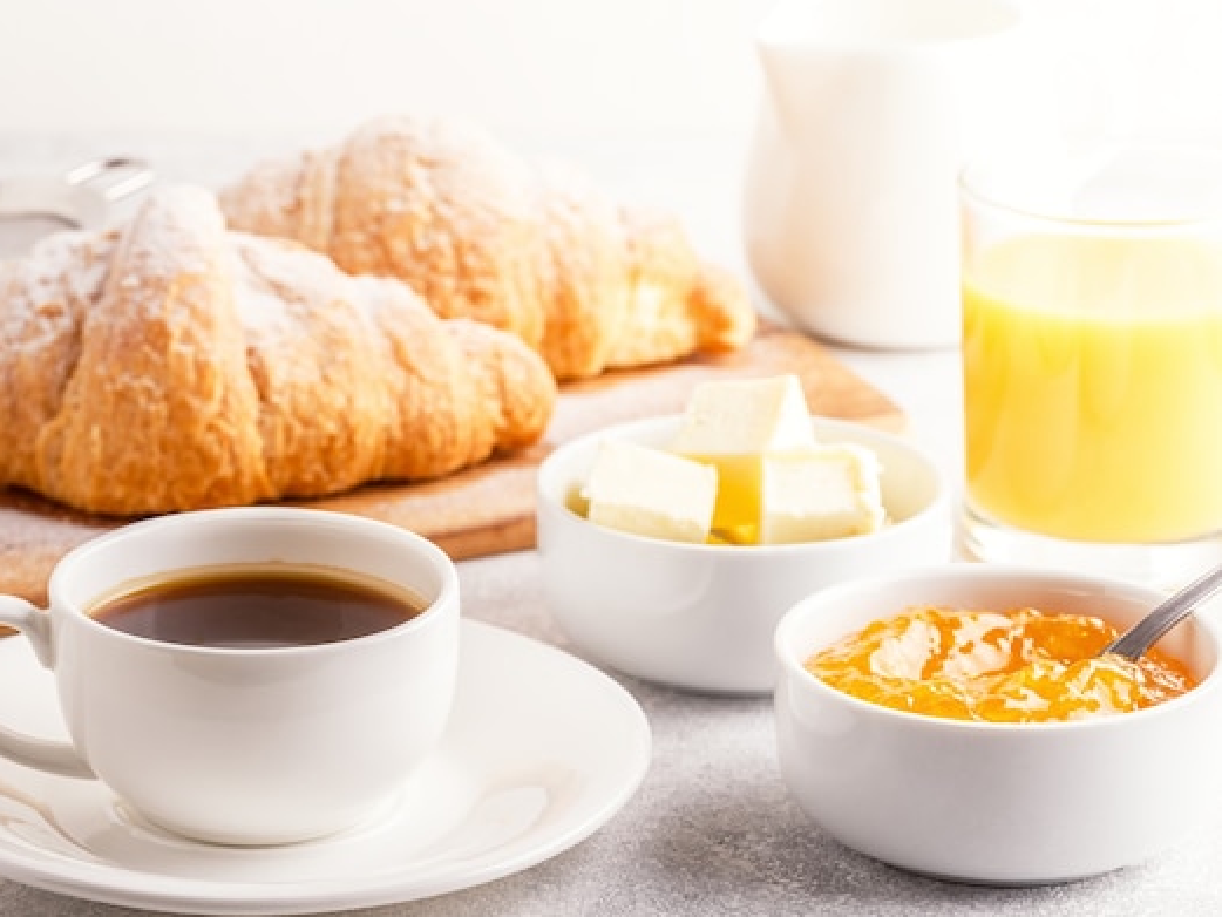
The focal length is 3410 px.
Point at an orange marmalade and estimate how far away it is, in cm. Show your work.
Pixel: (995, 664)
Edge pixels: (812, 660), (1192, 678)
Span in the image = sqrt((1192 - 812)^2 + (678 - 660)^2) = 380 px
Physical span: about 7.3 cm
Depth = focal length * physical span / span in the image = 3410 * 7.3 / 380 = 65.5 cm
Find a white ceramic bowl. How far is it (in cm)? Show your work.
Pixel: (711, 580)
Edge pixels: (552, 599), (951, 524)
Span in the image = sqrt((951 - 552)^2 + (599 - 524)^2) = 406 px
Physical span: about 8.6 cm
Depth = focal length * physical span / span in the image = 3410 * 8.6 / 406 = 72.2 cm
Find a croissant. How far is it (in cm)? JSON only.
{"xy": [172, 369], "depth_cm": 82.3}
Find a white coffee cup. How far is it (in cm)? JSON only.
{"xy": [228, 700], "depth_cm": 62.0}
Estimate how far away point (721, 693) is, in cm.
73.1
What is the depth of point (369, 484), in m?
0.86
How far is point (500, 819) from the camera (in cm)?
64.6
